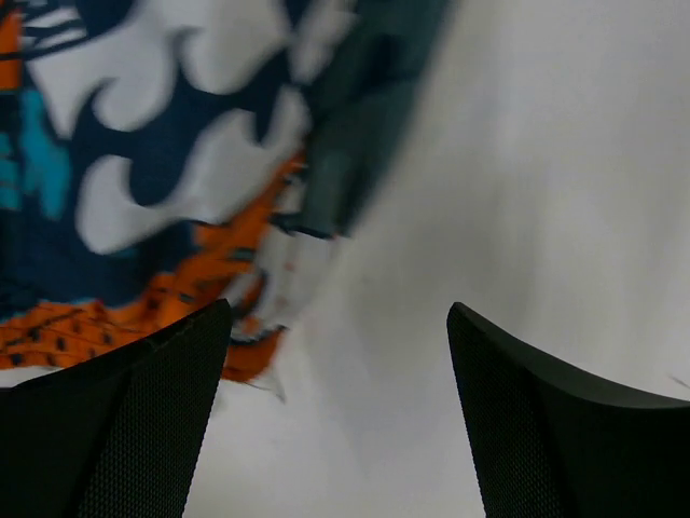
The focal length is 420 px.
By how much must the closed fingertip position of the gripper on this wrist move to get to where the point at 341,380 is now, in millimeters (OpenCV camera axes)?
(-2, 51, 88)

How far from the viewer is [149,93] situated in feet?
0.559

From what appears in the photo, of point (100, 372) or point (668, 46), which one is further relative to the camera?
point (668, 46)

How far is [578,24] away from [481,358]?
11.6 cm

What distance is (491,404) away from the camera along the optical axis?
0.331 ft

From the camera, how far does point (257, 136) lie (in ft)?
0.573

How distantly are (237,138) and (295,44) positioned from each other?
4.5 centimetres

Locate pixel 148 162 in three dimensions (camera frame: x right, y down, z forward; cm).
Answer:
(-9.2, -4.2, 18.7)

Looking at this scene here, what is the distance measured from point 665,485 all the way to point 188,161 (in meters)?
0.187

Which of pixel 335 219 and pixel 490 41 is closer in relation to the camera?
pixel 490 41

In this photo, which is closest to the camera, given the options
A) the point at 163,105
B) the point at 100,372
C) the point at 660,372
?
the point at 100,372

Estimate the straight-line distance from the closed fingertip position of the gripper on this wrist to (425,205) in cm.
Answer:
6.1

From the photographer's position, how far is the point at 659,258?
177 millimetres

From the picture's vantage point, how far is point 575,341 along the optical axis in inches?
8.01

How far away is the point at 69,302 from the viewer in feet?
0.720

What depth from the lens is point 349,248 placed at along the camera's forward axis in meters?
0.194

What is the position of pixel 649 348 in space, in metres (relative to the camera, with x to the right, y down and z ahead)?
(0.141, 0.044, 0.199)

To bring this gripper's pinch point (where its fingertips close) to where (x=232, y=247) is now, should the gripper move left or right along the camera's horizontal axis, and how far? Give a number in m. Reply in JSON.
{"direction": "left", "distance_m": 0.052}

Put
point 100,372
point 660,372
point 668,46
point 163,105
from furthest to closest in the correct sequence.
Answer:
point 660,372
point 163,105
point 668,46
point 100,372

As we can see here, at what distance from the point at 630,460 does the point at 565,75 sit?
0.443 feet

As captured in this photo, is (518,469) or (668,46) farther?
(668,46)

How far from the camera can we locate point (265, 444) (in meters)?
0.276

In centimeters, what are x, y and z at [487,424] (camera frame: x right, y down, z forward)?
(3.3, 4.2, 10.4)

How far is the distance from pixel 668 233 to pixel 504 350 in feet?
0.402

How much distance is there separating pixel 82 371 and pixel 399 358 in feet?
0.534

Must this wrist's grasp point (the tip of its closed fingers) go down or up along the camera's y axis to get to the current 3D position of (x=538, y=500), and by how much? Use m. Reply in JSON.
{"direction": "down", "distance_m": 0.025}

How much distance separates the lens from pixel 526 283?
191mm
